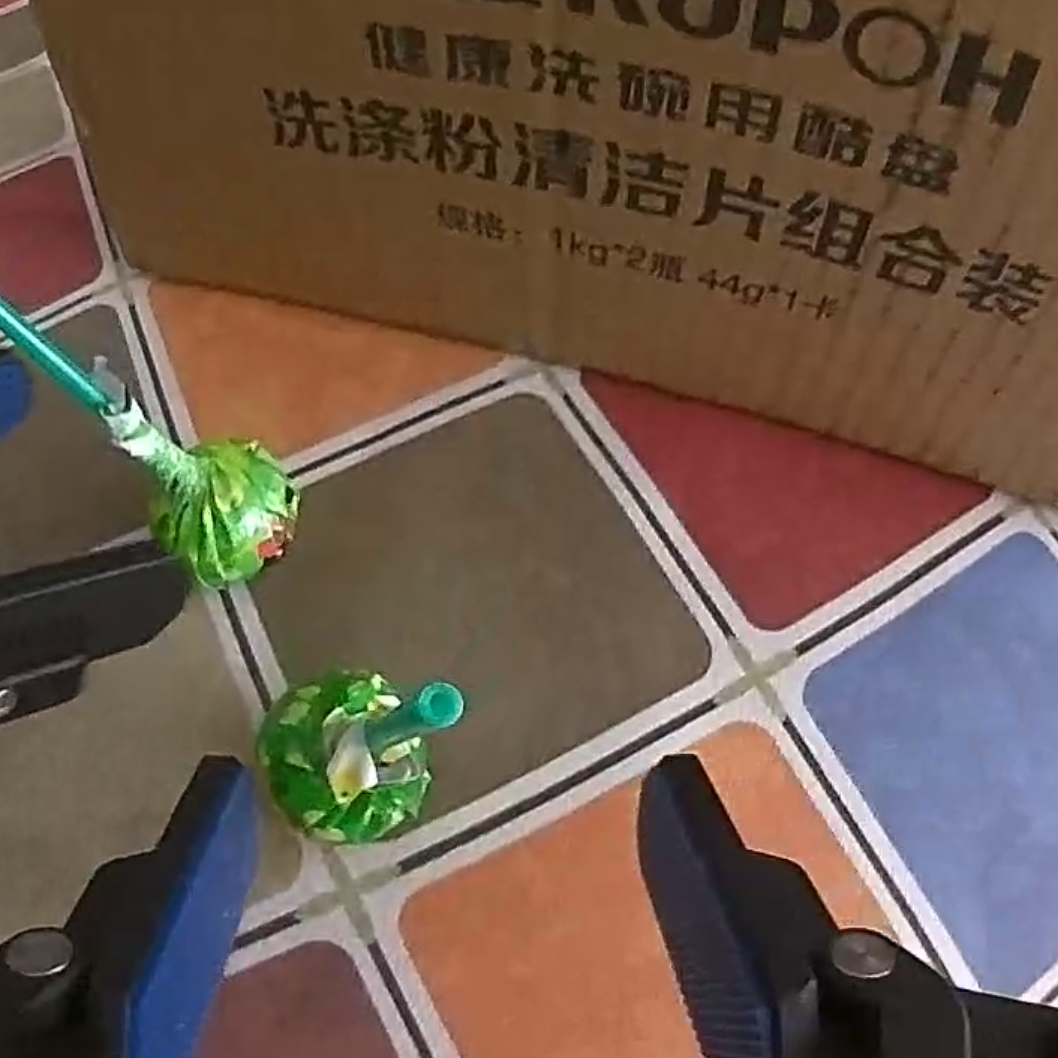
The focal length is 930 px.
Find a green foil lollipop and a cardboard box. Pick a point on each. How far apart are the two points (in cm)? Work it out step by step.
Green foil lollipop: at (339, 742), depth: about 11.9 cm
Cardboard box: at (829, 5), depth: about 9.7 cm
Difference in the image plane: about 11.3 cm
Depth difference = 11.9 - 9.7 = 2.2 cm
Total distance = sqrt(difference in the image plane^2 + depth difference^2) = sqrt(11.3^2 + 2.2^2) = 11.5 cm
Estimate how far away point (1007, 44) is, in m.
0.089
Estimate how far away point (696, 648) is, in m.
0.151
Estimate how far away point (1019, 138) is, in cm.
10.0
